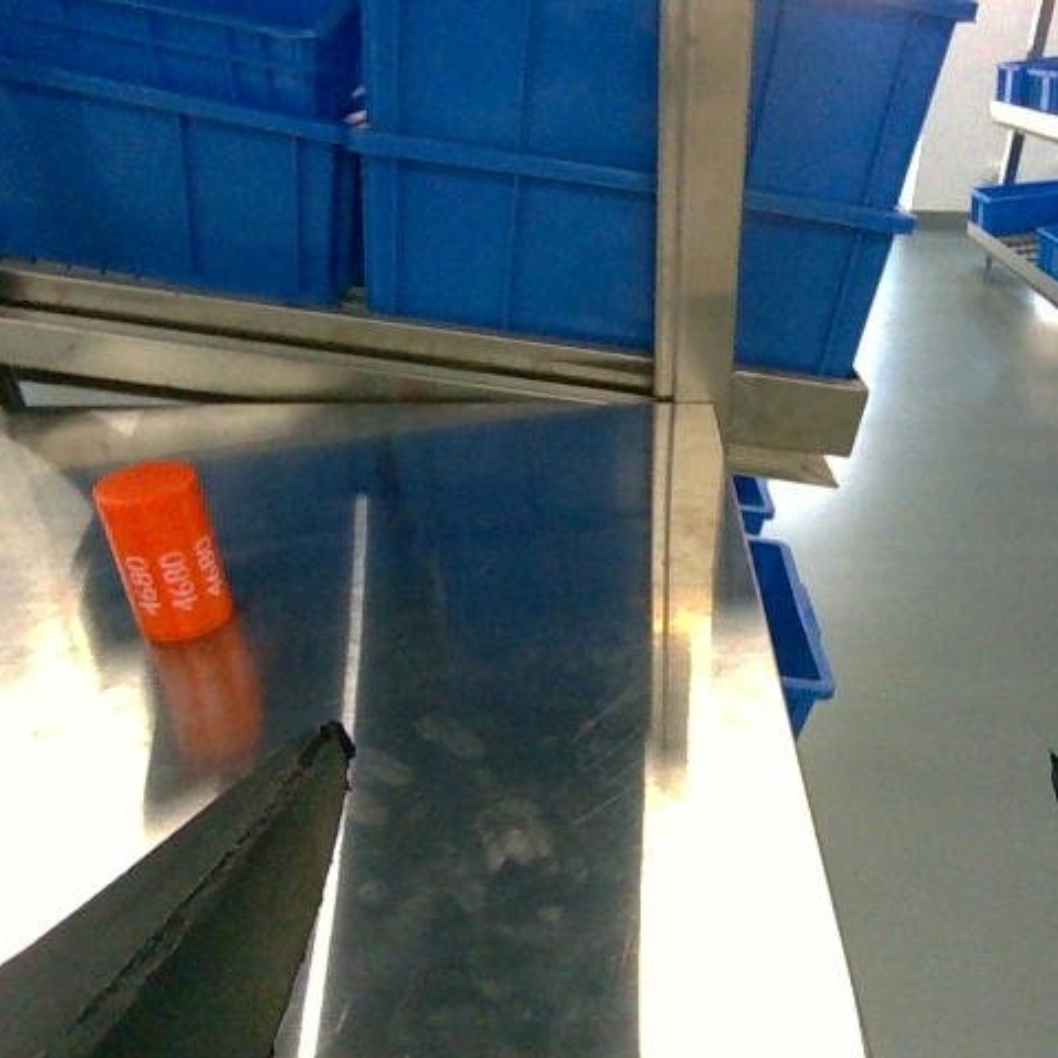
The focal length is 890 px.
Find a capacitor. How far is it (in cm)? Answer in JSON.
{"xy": [166, 553], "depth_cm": 43.3}
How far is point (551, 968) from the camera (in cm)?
30.1
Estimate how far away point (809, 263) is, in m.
0.771
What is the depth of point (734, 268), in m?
0.688
